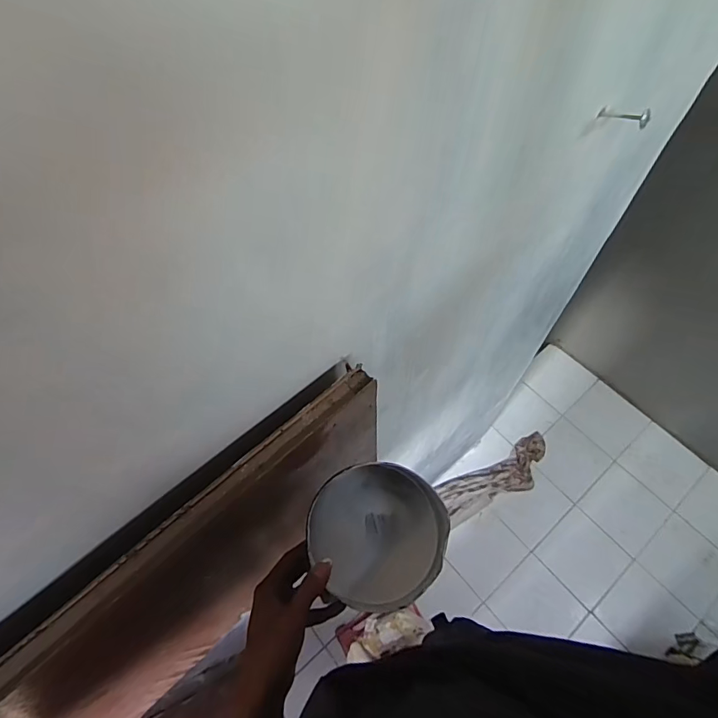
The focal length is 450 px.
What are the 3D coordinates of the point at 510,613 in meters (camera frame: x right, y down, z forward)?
(0.629, 1.053, 1.857)

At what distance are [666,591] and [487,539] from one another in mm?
736

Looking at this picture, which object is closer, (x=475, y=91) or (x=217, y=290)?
(x=217, y=290)

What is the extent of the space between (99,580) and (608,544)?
6.910ft

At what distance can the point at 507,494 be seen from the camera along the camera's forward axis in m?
2.022

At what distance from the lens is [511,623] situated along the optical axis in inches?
72.55

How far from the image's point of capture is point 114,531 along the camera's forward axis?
1.346ft

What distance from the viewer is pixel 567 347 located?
98.31 inches

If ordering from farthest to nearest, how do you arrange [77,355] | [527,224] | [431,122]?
[527,224], [431,122], [77,355]

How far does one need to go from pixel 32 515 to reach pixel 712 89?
2.251 m

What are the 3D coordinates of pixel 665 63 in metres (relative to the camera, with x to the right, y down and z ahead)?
(0.348, -0.335, 0.509)

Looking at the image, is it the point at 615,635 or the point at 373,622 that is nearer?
the point at 373,622

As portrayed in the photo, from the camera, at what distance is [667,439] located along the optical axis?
211.1cm

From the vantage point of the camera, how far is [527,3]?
0.962 feet

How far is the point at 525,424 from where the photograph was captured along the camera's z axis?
2.149 metres

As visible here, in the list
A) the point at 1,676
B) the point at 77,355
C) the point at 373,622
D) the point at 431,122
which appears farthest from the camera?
the point at 373,622

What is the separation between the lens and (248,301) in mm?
300

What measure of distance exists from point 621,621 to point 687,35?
6.731 ft

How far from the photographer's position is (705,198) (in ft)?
5.785

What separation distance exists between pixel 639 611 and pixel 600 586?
167 millimetres

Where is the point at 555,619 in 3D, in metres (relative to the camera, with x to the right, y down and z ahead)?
(0.804, 1.066, 1.836)

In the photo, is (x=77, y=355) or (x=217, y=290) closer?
(x=77, y=355)

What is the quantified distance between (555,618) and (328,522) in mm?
1800
